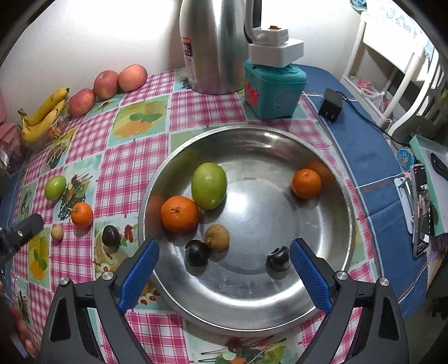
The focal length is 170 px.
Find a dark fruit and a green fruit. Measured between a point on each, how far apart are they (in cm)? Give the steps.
Dark fruit: at (196, 251), depth ~ 15.8 cm
Green fruit: at (209, 182), depth ~ 17.2 cm
Gap in the image plane ~ 6.7 cm
Depth gap = 17.2 - 15.8 = 1.4 cm
Distance = sqrt(gap in the image plane**2 + depth gap**2) = sqrt(6.7**2 + 1.4**2) = 6.8 cm
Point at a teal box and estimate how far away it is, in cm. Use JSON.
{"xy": [273, 91], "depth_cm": 20.0}
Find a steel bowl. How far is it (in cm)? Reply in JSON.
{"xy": [235, 296], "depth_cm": 15.6}
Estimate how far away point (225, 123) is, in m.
0.252
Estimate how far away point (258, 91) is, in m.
0.213
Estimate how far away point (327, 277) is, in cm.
6.6
